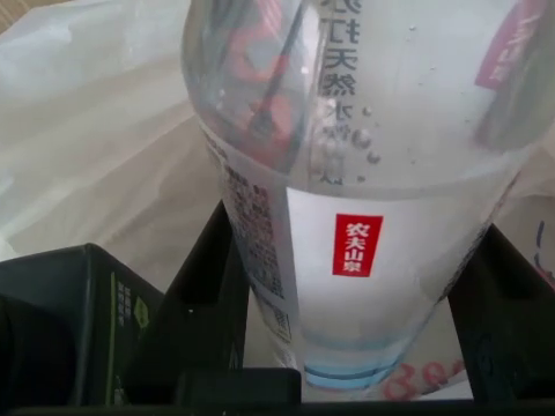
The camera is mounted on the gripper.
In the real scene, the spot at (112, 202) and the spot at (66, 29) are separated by 9.6cm, point to point.
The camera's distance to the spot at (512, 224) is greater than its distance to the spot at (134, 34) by 4.8cm.
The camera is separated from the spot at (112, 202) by 21.2cm.
